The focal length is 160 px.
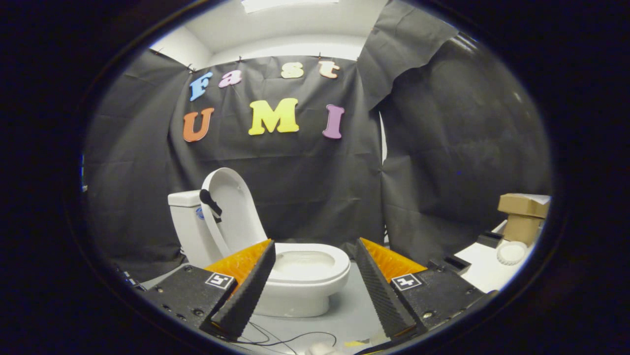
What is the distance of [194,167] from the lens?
105.6 cm

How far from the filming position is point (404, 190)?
0.855 meters

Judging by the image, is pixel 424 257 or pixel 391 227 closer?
pixel 424 257

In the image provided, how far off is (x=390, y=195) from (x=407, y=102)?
675 mm

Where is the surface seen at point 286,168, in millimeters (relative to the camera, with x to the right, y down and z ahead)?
(-248, -103, 1180)

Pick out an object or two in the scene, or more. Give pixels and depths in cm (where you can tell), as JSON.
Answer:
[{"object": "toilet", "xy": [300, 275]}, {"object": "tank", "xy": [189, 226], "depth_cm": 35.4}]

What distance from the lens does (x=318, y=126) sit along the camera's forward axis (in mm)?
1167

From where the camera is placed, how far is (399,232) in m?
0.829

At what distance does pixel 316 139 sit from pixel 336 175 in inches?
13.92

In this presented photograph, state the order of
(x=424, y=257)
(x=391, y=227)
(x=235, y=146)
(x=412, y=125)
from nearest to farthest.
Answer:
(x=424, y=257)
(x=412, y=125)
(x=391, y=227)
(x=235, y=146)

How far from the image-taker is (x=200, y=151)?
41.74 inches

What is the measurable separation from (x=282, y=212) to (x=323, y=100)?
1096 millimetres

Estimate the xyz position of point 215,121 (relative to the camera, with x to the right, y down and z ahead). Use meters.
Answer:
(-0.903, -0.588, 1.057)

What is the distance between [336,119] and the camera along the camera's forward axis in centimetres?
117.0

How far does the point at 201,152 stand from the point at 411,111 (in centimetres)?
156.2

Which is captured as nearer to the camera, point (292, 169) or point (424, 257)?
point (424, 257)

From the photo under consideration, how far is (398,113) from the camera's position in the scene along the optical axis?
774 mm

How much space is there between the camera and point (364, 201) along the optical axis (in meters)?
1.196
